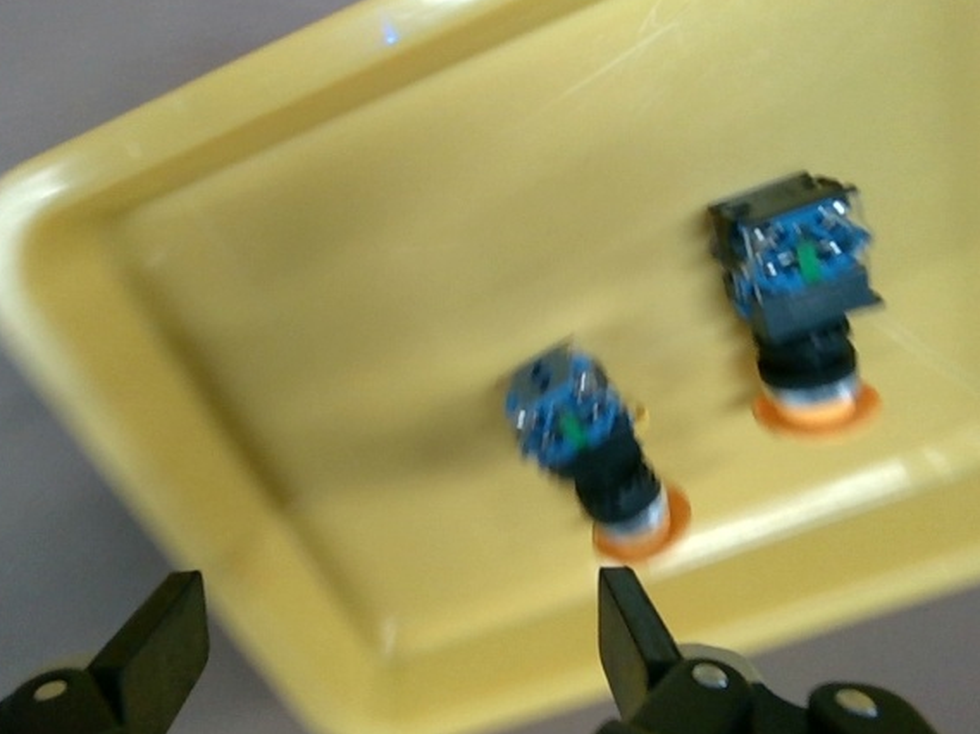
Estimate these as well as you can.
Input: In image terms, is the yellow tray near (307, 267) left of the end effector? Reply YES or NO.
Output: YES
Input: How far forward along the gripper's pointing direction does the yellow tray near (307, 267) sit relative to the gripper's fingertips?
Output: 67 millimetres
